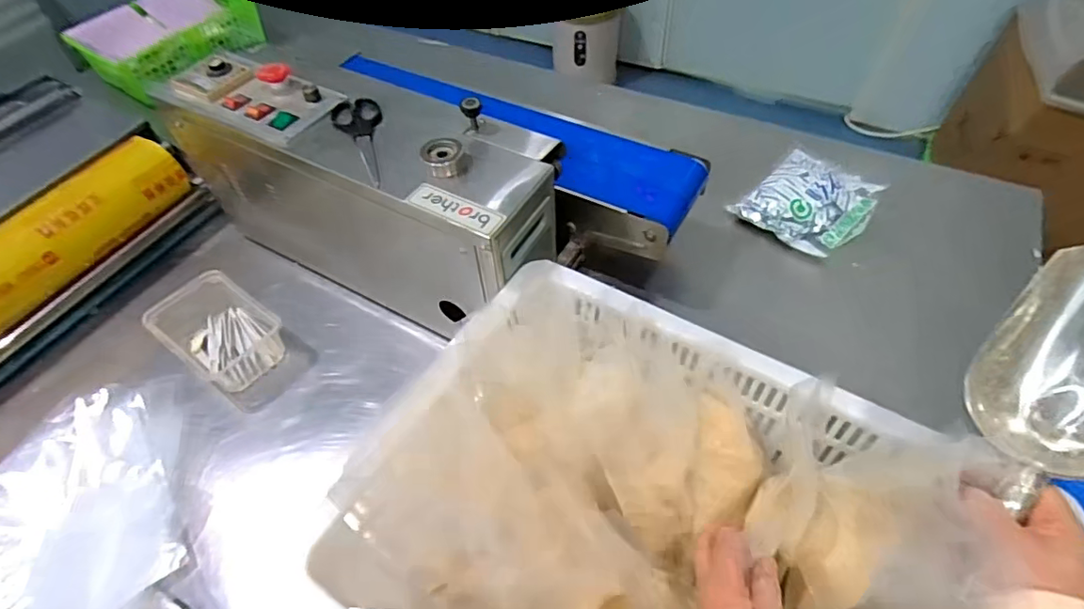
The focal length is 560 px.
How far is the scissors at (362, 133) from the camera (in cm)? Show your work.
Edges: (331, 111), (380, 186)
Real size parallel to the image plane ≈ 10.3 cm
Apparent size = √((380 − 331)² + (186 − 111)²) = 90 px
Distance = focal length × real size / apparent size = 560 × 10.3 / 90 = 64.1 cm
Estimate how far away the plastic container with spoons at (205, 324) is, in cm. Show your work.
Edges: (174, 291), (269, 371)
Real size parallel to the image plane ≈ 17.5 cm
Apparent size = √((269 − 174)² + (371 − 291)²) = 124 px
Distance = focal length × real size / apparent size = 560 × 17.5 / 124 = 79.0 cm
